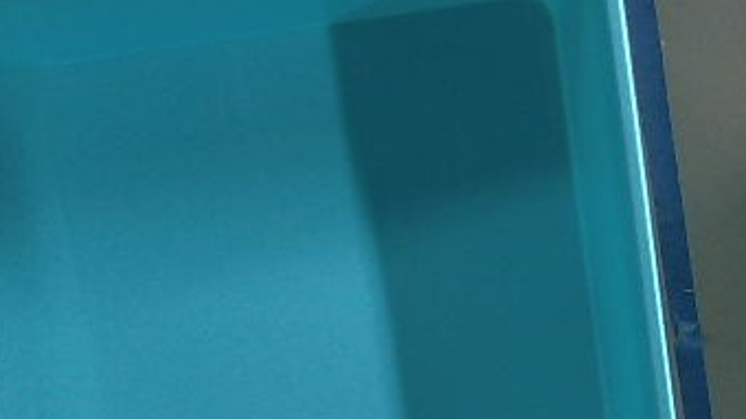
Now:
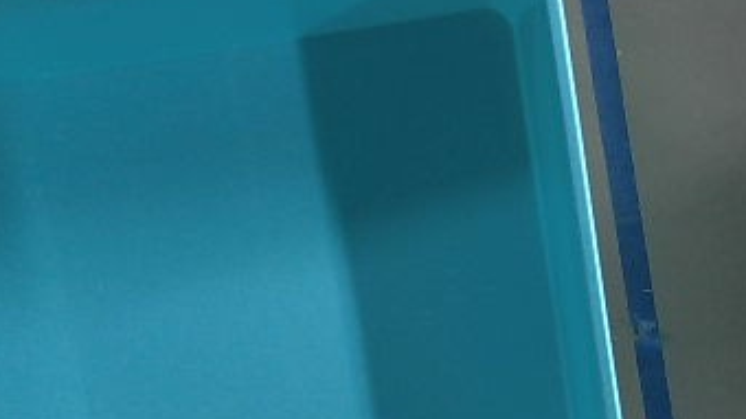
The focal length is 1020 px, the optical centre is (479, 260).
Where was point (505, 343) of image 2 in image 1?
[540, 344]
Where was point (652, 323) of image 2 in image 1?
[693, 324]
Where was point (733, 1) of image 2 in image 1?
out of view
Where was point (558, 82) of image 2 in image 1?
[614, 77]
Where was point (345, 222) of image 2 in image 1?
[375, 217]
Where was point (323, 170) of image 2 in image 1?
[353, 162]
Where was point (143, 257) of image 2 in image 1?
[165, 251]
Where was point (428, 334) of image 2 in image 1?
[460, 334]
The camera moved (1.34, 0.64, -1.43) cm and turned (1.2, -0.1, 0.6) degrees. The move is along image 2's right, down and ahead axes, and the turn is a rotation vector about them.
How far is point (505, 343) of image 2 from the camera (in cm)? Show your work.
Same point in image 1: (540, 344)
Lens distortion: small
Corrected for the turn = (540, 344) rotated by (-1.2, 0.1, -0.6) degrees = (543, 365)
Shift in x = 543 − 505 = 38 px
Pixels from centre = 543 − 479 = 64 px
Depth = (focal length × move right − pixels from centre × move ahead) ÷ shift = (1020 × 1.34 − 64 × (-1.43)) ÷ 38 = (1366.8 − (-91.52)) ÷ 38 = 1458.32 ÷ 38 = 38.4 cm
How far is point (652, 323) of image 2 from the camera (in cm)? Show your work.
Same point in image 1: (693, 324)
Lens distortion: small
Corrected for the turn = (693, 324) rotated by (-1.2, 0.1, -0.6) degrees = (696, 343)
Shift in x = 696 − 652 = 44 px
Pixels from centre = 696 − 479 = 217 px
Depth = (focal length × move right − pixels from centre × move ahead) ÷ shift = (1020 × 1.34 − 217 × (-1.43)) ÷ 44 = (1366.8 − (-310.31)) ÷ 44 = 1677.11 ÷ 44 = 38.1 cm
